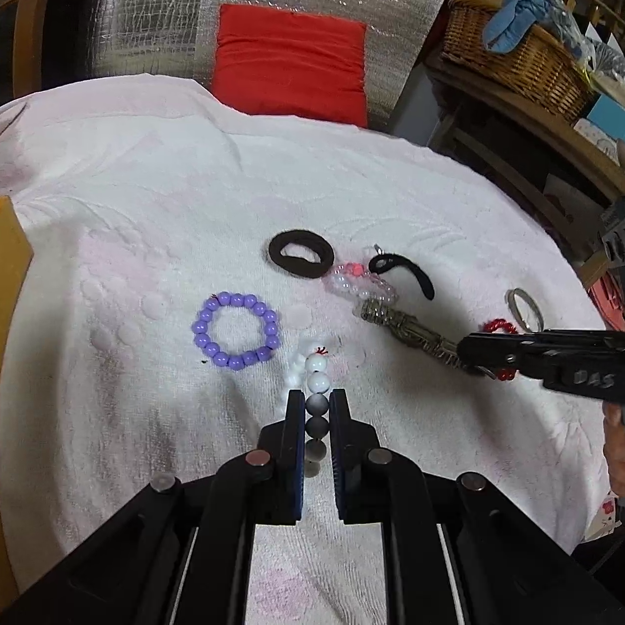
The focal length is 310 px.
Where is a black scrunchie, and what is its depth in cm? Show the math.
Pixel: (294, 265)
Opposite edges: (273, 238), (330, 267)
Apparent size = √((330 − 273)² + (267 − 238)²) = 64 px
Physical size ≈ 4.9 cm
Depth = focal length × physical size ÷ apparent size = 310 × 4.9 ÷ 64 = 23.7 cm
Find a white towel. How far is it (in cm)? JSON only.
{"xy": [151, 195], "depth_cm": 24.9}
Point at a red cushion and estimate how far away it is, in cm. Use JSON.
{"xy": [277, 61], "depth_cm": 51.6}
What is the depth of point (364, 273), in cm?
23.8
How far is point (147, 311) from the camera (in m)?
0.179
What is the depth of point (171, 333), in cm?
17.6
